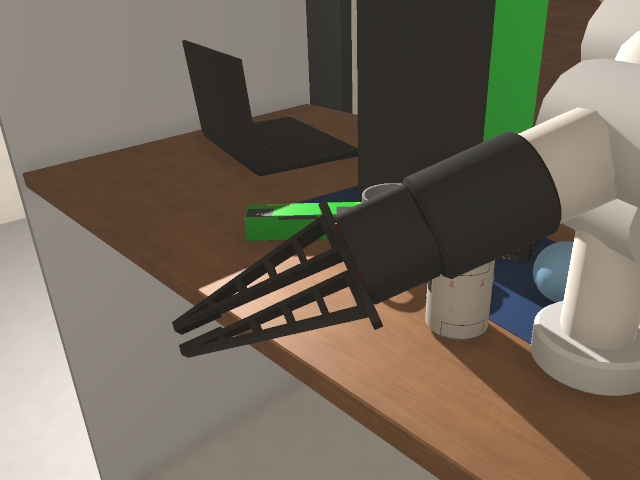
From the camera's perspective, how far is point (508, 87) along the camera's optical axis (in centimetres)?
339.6

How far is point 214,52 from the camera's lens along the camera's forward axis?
3.351ft

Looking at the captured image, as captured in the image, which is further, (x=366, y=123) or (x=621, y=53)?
(x=366, y=123)

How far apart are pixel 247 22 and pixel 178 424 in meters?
1.045

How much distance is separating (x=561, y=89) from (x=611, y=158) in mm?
64

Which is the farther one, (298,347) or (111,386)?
(111,386)

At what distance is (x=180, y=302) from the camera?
4.733 feet

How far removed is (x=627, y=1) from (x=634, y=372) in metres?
0.292

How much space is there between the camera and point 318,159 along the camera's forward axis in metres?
1.074

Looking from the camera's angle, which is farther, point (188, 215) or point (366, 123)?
point (188, 215)

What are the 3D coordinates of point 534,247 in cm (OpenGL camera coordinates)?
(27.0, -0.9, -72.9)

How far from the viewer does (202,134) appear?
1.295 meters

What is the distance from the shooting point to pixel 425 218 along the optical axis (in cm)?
34.0

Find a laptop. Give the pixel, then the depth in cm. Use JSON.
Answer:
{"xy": [235, 121], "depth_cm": 104.2}

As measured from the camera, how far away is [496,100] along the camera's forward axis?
3.488m

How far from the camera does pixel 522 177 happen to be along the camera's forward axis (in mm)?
332

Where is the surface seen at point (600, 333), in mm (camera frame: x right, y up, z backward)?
(239, -80, -493)

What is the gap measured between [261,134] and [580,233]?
850mm
